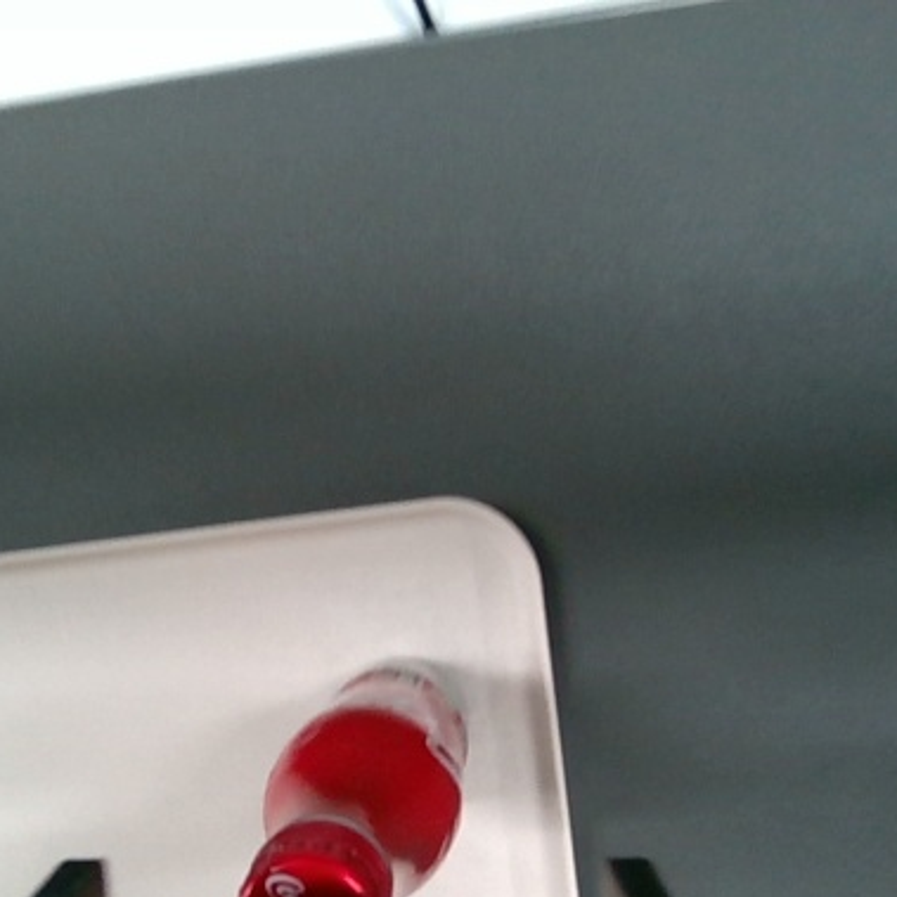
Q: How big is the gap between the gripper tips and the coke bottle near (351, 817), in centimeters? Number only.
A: 7.0
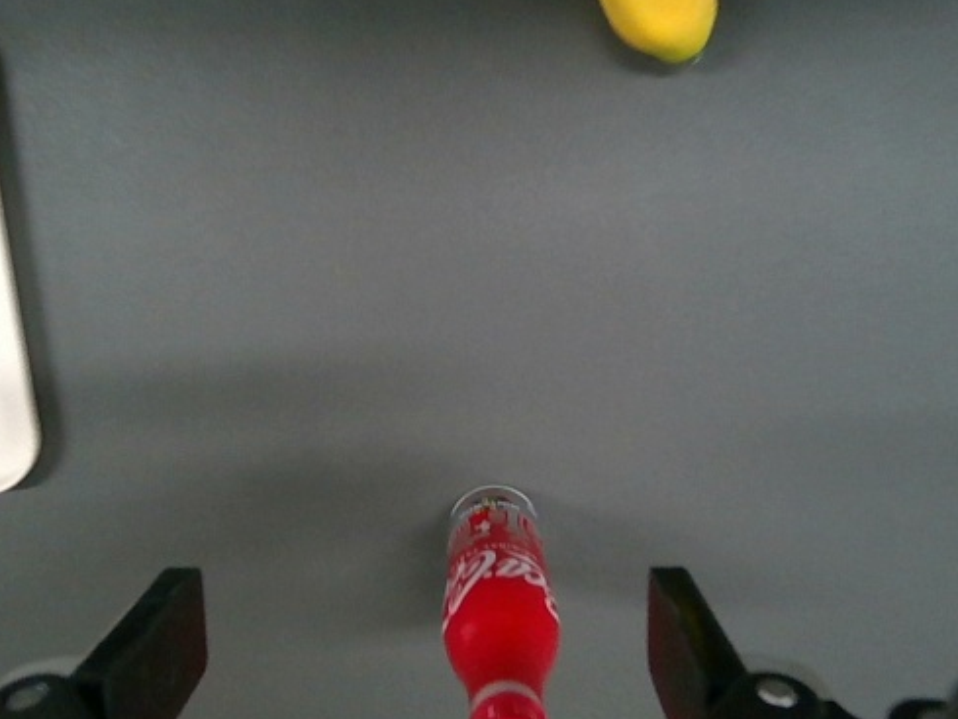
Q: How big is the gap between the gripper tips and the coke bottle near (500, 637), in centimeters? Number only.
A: 16.3
